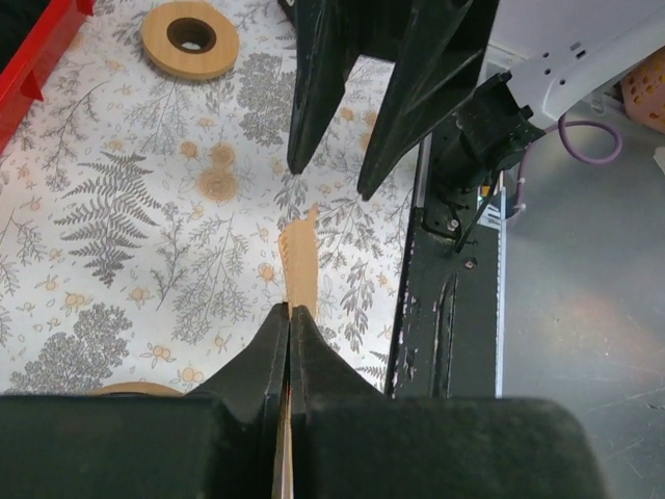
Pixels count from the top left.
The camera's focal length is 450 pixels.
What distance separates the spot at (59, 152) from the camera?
In camera coordinates, the spot at (59, 152) has a depth of 459 mm.

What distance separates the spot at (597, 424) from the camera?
In camera coordinates, the spot at (597, 424) has a depth of 539 mm.

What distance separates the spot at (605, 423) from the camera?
In camera coordinates, the spot at (605, 423) has a depth of 542 mm.

